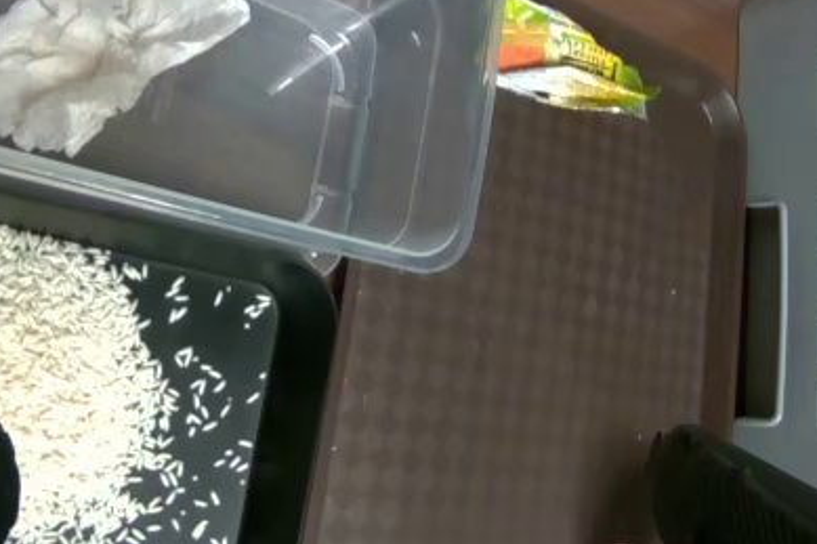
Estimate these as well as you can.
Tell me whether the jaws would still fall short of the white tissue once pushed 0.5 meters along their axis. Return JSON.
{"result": false}
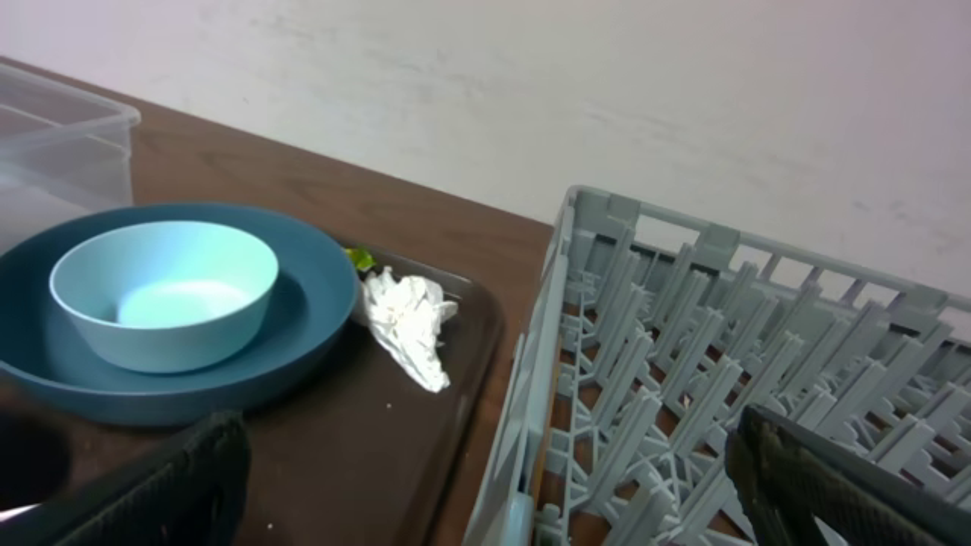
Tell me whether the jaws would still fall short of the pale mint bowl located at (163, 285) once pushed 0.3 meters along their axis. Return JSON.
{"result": false}
